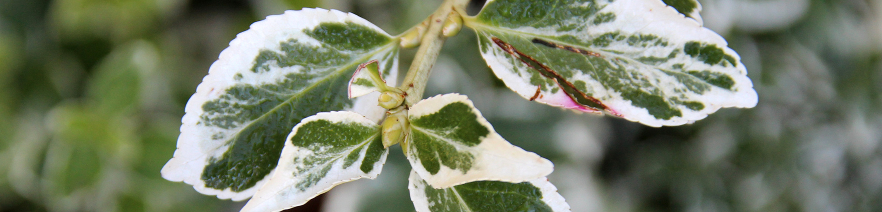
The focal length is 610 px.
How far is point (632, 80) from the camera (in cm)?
6.6
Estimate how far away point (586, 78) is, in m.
0.067
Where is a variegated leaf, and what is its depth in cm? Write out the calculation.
Position in the image: (271, 95)
Edges: (167, 178), (367, 21)
Size in the image = sqrt((367 - 167)^2 + (178 - 21)^2) = 254 px
Actual size: about 2.9 cm
Distance = focal length * actual size / size in the image = 610 * 2.9 / 254 = 7.0 cm
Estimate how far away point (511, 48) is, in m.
0.070
